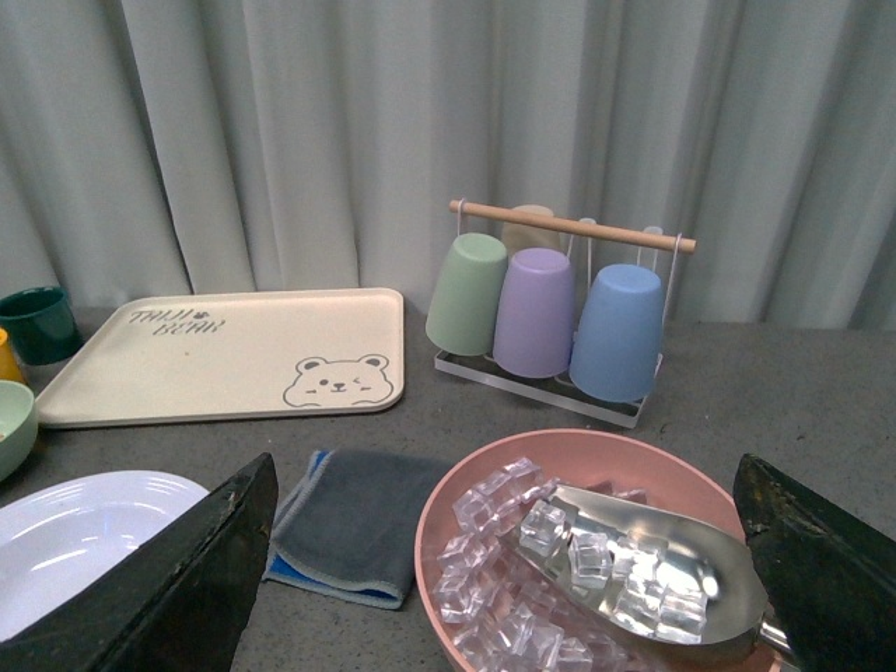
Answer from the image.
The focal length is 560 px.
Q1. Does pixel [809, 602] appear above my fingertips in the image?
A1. No.

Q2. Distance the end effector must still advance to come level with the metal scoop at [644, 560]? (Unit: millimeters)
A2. 135 mm forward.

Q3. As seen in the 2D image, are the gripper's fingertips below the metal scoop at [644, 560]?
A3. No.

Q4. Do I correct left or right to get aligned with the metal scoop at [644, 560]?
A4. Easy: right.

